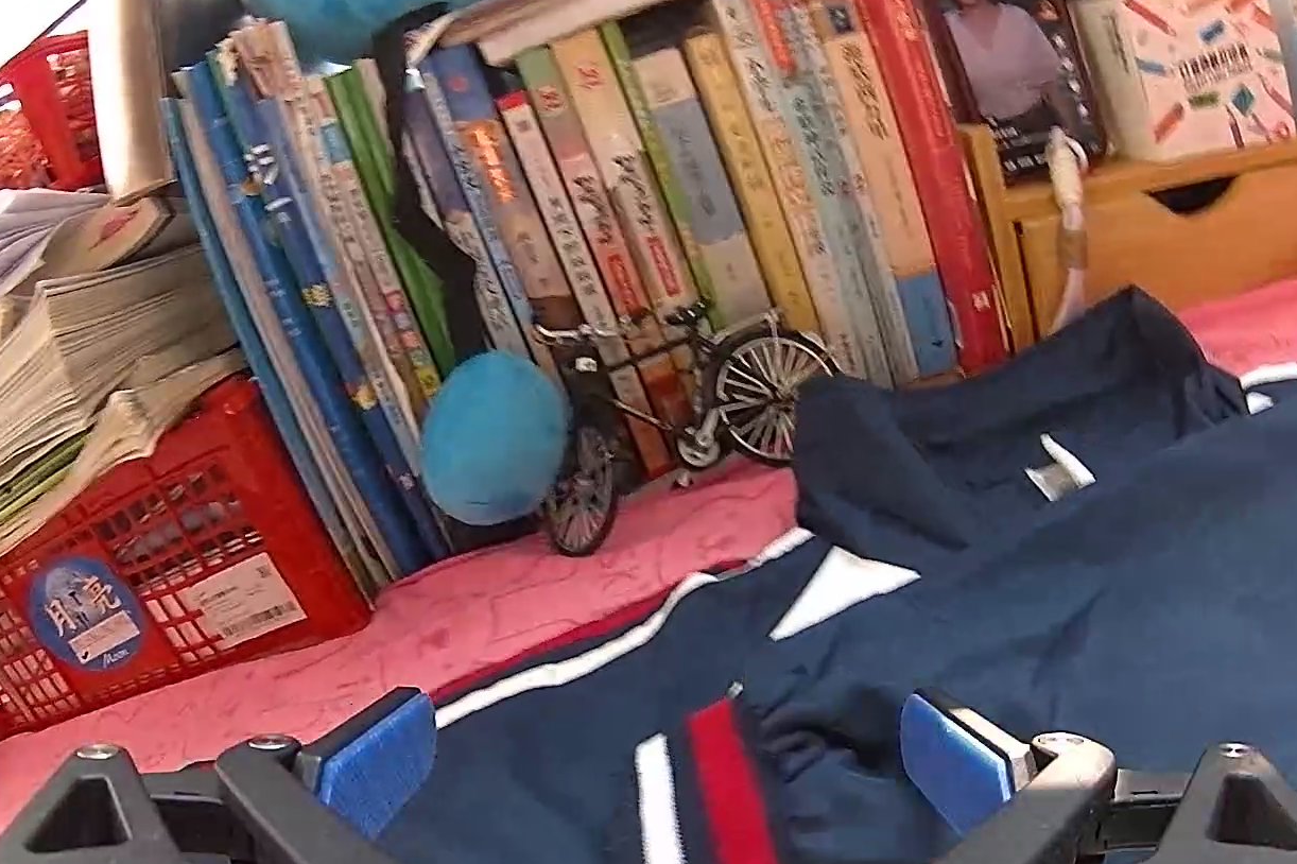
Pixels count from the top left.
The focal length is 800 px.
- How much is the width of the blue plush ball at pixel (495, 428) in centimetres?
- About 6.2 centimeters across.
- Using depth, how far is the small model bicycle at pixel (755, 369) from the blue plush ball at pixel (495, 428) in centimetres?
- About 12.6 centimeters.
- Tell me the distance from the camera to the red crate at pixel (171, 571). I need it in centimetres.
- 35.7 centimeters from the camera.
